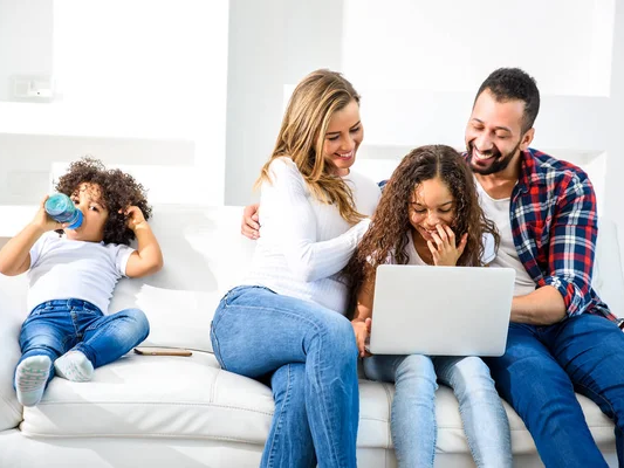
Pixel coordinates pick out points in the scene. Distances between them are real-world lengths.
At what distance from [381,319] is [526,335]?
0.46 metres

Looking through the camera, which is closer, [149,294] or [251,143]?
[149,294]

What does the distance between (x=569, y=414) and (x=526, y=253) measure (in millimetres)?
556

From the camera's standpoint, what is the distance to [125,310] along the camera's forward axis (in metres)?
2.12

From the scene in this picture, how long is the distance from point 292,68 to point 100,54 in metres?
0.85

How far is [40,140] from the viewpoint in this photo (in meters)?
3.41

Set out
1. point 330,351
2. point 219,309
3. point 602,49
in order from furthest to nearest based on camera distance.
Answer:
point 602,49 → point 219,309 → point 330,351

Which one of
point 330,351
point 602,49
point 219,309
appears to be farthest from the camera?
point 602,49

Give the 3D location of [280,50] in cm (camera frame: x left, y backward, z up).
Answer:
(14, -345, 82)

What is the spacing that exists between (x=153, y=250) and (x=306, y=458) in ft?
2.92

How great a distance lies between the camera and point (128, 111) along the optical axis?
3262 millimetres

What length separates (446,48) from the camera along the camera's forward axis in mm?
3497

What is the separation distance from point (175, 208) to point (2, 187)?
1344 millimetres

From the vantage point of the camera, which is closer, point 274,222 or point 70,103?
point 274,222

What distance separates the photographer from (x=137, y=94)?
11.2ft

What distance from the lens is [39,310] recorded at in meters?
2.12

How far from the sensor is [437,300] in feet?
5.79

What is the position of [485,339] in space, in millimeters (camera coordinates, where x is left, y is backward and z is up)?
(-415, -1836, -254)

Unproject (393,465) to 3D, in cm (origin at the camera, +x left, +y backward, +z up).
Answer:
(-19, -178, -54)

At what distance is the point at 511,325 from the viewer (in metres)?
2.05

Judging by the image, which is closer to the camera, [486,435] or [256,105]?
[486,435]

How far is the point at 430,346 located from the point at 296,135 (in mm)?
685

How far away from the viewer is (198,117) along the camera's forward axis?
10.5ft
